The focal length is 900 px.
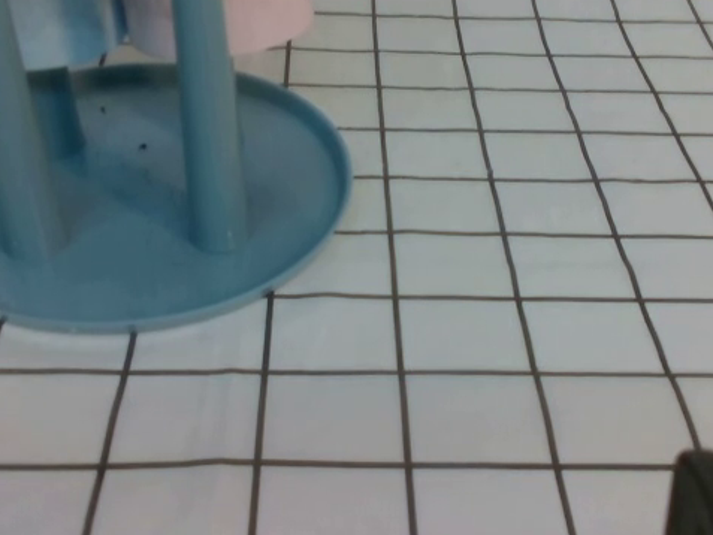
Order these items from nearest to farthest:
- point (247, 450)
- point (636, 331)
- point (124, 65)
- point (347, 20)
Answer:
point (247, 450) < point (636, 331) < point (124, 65) < point (347, 20)

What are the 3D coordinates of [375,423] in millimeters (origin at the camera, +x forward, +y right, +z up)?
(307, 7, -53)

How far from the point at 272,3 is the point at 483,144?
0.132m

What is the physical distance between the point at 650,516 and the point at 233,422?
0.138 m

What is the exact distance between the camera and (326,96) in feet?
1.537

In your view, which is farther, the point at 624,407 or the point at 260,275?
the point at 260,275

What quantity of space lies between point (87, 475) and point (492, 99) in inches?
11.23

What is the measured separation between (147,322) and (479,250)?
13.9 cm

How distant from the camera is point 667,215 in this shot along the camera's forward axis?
0.402 metres

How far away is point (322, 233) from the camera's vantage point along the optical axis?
1.238ft

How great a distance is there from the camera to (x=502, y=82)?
0.485 metres

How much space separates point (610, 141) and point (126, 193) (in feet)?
0.762

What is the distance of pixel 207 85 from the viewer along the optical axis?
32.2 centimetres

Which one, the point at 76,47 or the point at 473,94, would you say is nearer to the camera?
the point at 76,47

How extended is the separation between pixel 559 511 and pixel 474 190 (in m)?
0.170

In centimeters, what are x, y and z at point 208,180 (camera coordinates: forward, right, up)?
(34.7, -5.6, 3.3)

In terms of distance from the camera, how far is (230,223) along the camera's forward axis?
362mm

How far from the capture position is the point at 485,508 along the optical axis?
0.284m

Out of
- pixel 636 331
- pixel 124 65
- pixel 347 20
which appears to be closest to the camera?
pixel 636 331

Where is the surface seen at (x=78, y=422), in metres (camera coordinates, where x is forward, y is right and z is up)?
(0.304, -0.092, -0.051)

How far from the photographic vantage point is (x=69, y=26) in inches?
13.85

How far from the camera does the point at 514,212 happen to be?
0.399 meters
